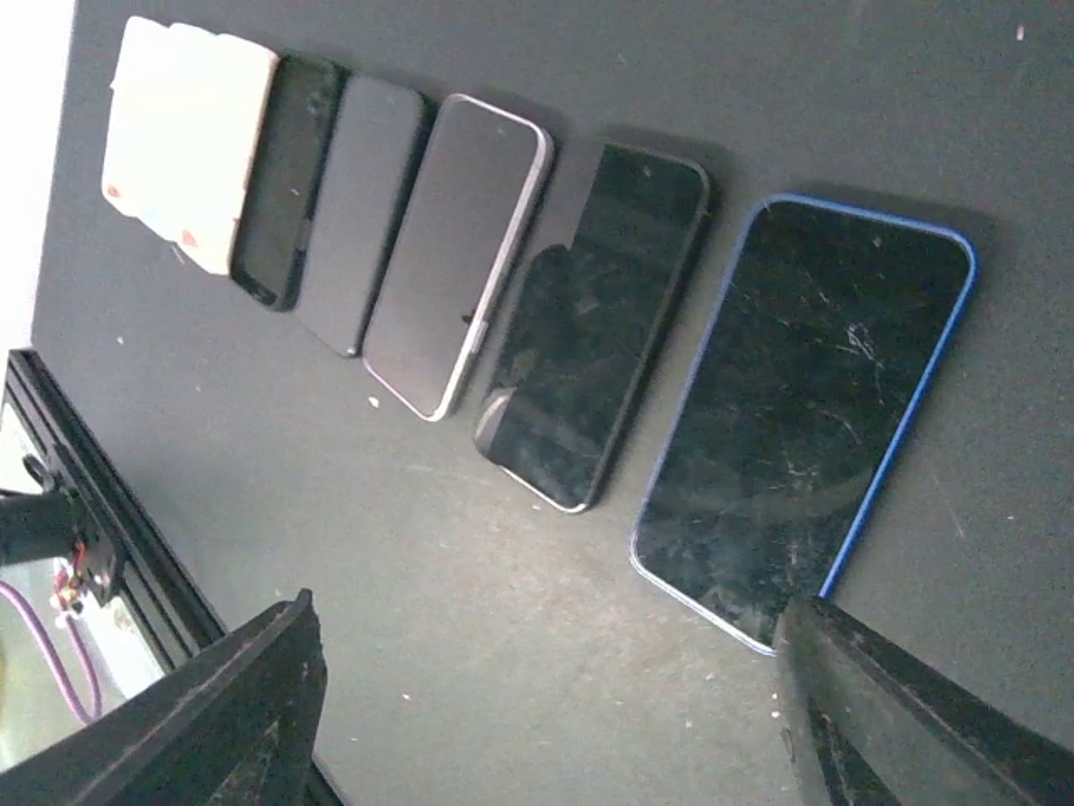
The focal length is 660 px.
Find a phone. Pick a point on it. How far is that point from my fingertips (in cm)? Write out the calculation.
Where the fingertips would meet: pixel (549, 633), depth: about 9.6 cm
Phone: pixel (844, 298), depth: about 20.7 cm
Ahead = object depth - fingertip depth = 20.7 - 9.6 = 11.1 cm
Right of the fingertips: about 9.7 cm
Down from the fingertips: about -6.7 cm
Total distance = sqrt(ahead^2 + right^2 + down^2) = sqrt(11.1^2 + 9.7^2 + (-6.7)^2) = 16.2 cm
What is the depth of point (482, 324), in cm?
30.7
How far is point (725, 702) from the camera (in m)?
0.239
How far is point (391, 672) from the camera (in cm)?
35.8
